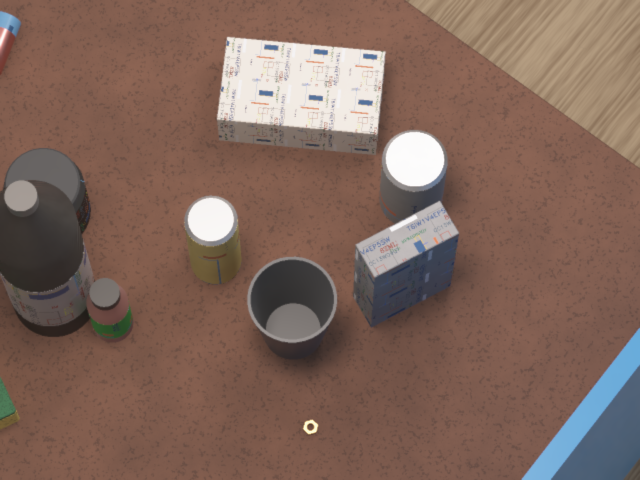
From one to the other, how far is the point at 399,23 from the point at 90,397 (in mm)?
525

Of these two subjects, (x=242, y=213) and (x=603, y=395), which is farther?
(x=242, y=213)

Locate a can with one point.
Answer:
(411,174)

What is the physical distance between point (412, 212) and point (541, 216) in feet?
0.49

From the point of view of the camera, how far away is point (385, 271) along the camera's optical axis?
2.39m

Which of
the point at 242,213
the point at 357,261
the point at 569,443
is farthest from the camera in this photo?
the point at 242,213

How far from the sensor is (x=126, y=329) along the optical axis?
252.3cm

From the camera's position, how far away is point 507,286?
2.56m

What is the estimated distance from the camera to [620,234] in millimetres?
2581

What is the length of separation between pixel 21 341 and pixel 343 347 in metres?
0.33

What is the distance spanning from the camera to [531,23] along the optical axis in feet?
11.61

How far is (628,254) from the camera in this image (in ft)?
8.45

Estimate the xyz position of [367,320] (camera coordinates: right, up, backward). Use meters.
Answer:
(0.049, -0.083, -2.546)

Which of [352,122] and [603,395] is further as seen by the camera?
[352,122]

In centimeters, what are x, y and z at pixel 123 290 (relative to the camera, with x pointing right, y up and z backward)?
(-19.8, -5.1, -248.0)

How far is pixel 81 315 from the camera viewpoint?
2.52 metres

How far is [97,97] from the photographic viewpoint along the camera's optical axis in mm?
2630

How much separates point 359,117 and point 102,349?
35.7cm
